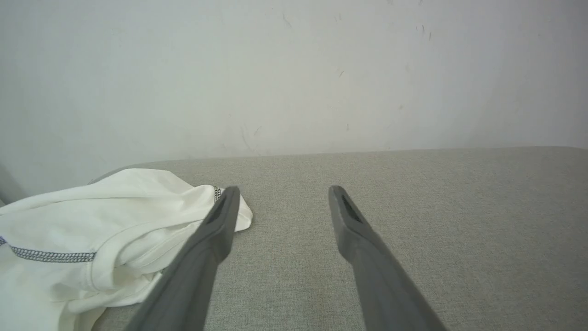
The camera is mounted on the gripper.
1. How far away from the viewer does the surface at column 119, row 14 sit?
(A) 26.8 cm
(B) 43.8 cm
(B)
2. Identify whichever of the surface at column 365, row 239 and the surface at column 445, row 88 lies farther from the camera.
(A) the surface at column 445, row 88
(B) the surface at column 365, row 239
(A)
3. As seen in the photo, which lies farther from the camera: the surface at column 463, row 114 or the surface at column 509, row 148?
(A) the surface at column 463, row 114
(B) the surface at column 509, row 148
(A)
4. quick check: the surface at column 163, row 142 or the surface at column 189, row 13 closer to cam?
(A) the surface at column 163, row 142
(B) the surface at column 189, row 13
(B)
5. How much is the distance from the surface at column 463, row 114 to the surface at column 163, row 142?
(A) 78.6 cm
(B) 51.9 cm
(A)
